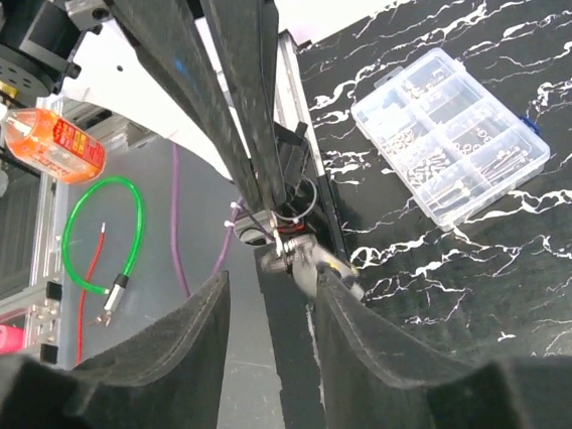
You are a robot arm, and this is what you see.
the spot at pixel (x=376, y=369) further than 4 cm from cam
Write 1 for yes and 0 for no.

1

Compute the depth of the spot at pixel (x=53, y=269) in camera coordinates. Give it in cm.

Close to 77.1 cm.

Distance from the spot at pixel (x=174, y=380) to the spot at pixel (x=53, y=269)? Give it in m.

Close to 0.811 m.

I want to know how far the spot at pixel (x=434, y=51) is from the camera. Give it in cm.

Maybe 54.7 cm.

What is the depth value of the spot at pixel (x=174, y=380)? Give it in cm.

I'd say 6.9 cm.

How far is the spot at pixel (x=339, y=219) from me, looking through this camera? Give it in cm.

That's 56.6 cm.

